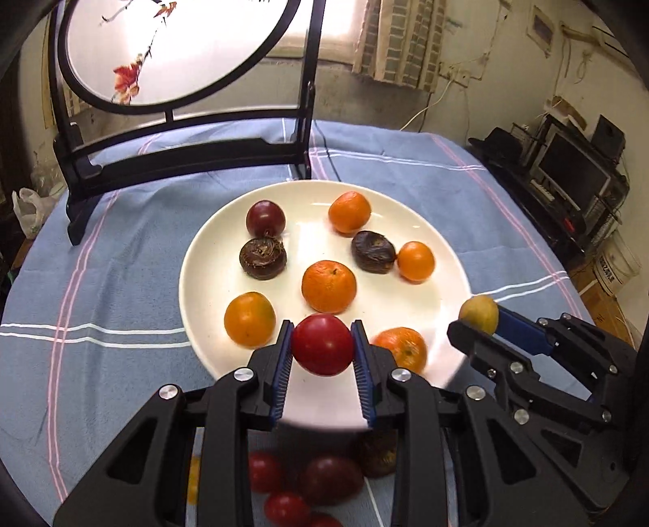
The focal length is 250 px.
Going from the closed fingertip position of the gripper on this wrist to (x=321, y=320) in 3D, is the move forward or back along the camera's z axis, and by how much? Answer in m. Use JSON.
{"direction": "back", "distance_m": 0.021}

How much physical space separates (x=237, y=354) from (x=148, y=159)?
28.0 centimetres

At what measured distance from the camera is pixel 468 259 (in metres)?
0.281

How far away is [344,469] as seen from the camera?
0.109 metres

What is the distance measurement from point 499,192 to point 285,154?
43.7 cm

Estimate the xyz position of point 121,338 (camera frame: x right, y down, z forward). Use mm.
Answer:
(-177, 64, 162)

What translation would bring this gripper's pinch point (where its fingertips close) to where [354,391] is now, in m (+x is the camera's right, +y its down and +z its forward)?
(0.025, 0.057, 0.034)

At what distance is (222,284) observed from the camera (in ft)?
0.675

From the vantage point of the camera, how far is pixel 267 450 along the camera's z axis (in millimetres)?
133

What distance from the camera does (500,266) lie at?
277mm

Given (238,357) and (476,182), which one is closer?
(238,357)

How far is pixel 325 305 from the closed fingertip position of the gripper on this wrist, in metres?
0.060

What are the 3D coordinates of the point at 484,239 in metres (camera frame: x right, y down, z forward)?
(0.242, -0.040, 0.312)

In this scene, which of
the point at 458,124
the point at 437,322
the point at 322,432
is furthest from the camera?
the point at 458,124

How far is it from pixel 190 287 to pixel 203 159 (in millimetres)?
195

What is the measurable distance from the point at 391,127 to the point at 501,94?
0.720 meters

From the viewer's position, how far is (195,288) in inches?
7.10

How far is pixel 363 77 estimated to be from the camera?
781 millimetres

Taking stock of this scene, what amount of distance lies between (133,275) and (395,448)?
0.915 ft

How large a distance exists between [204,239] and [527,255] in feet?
1.486

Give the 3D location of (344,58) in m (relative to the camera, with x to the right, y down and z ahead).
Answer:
(0.088, -0.794, 0.703)

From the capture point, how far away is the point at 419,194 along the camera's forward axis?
1.190 ft

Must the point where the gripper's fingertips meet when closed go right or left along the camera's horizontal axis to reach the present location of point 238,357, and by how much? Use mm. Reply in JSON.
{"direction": "left", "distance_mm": 60}

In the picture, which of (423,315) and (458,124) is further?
(458,124)

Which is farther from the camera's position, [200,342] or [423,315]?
[423,315]

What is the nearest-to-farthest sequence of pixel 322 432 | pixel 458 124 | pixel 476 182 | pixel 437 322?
pixel 322 432
pixel 437 322
pixel 476 182
pixel 458 124

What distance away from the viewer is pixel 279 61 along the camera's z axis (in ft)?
2.251
